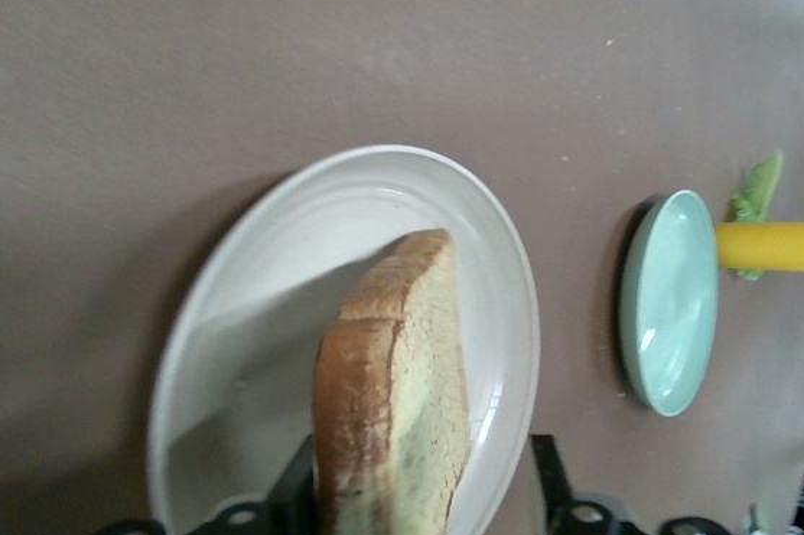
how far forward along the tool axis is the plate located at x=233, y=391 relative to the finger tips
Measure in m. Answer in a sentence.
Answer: The fingertips would come level with the plate located at x=233, y=391 after a forward move of 0.024 m.
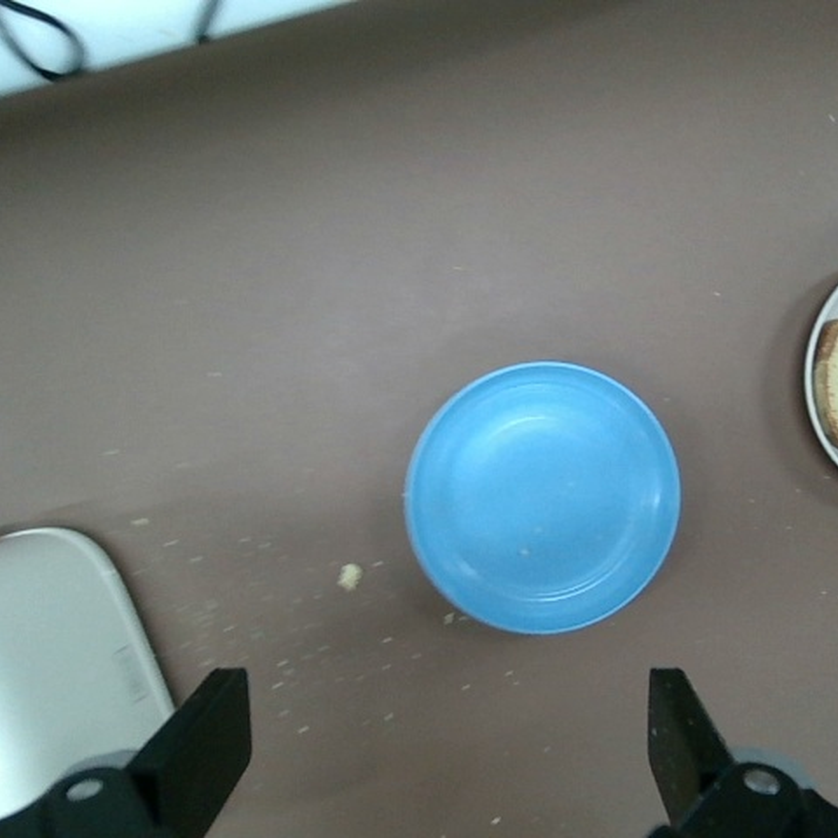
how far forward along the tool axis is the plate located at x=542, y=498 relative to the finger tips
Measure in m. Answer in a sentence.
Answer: The fingertips would come level with the plate located at x=542, y=498 after a forward move of 0.339 m.
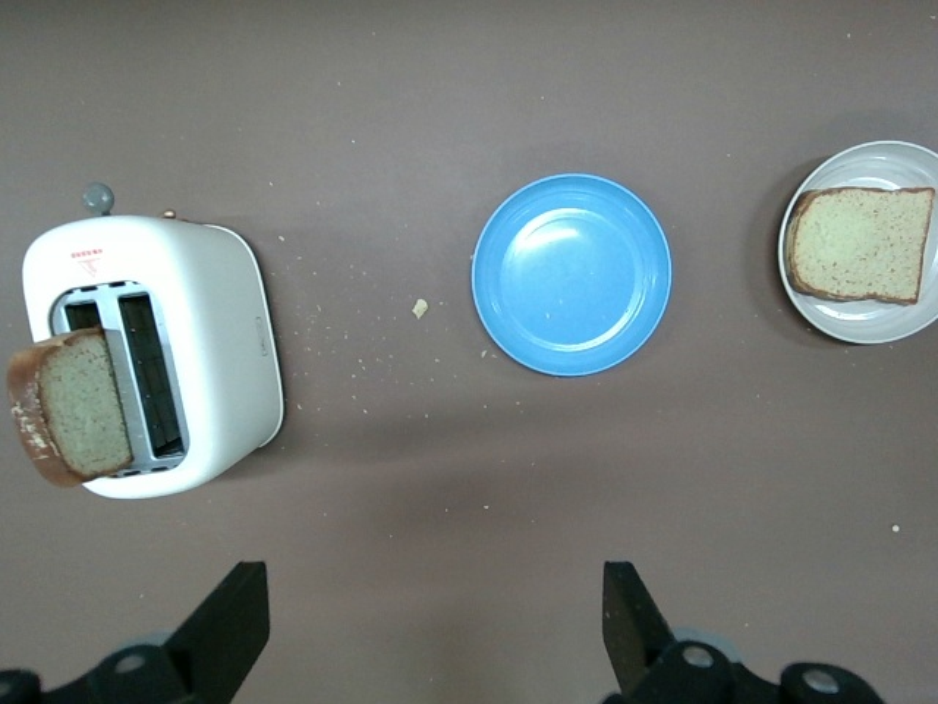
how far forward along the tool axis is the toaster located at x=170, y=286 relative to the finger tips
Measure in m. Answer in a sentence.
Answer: The fingertips would come level with the toaster located at x=170, y=286 after a forward move of 0.271 m.
